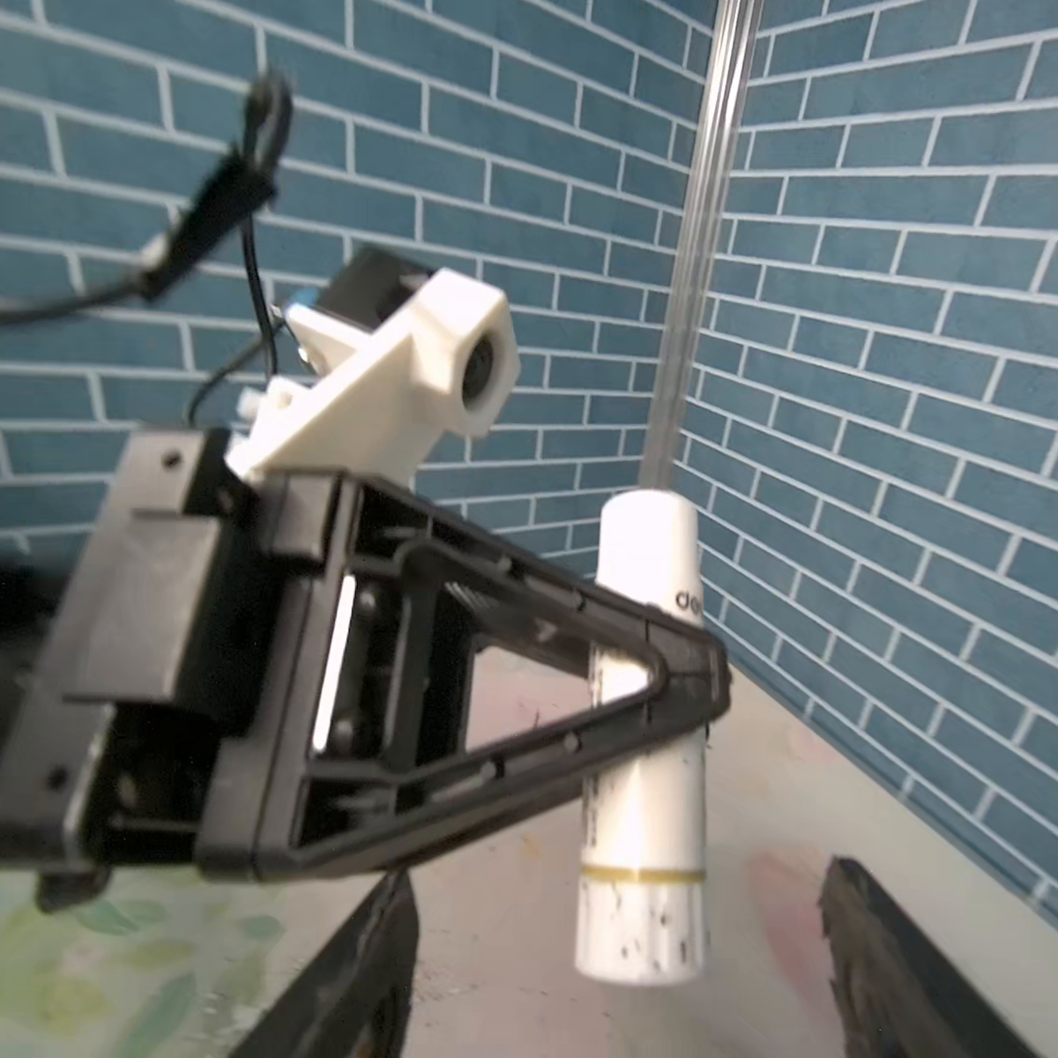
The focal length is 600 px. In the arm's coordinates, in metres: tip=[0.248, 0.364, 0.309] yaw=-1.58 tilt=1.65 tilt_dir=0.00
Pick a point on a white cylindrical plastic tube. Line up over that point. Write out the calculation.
White cylindrical plastic tube: pixel (644, 778)
Where the gripper would land: (588, 973)
Gap right in the picture ≈ 0.007 m
Gap up in the picture ≈ 0.020 m
Picture right, in the arm's axes = (cos(yaw), sin(yaw)) = (cos(-1.58), sin(-1.58)) = (-0.009, -1.000)
Picture up, in the arm's axes = (-sin(yaw), cos(yaw)) = (1.000, -0.009)
Move = gap right × picture right + gap up × picture up = 0.007 × (-0.009, -1.000) + 0.020 × (1.000, -0.009) = (0.020, -0.007) m
New position = tip + move = (0.248, 0.364) + (0.020, -0.007) = (0.268, 0.357) m
Length of the move = √(0.020² + (-0.007)²) = 0.021 m
Lined up to begin with (within 0.02 m)? 0.021 ≥ 0.02, so no
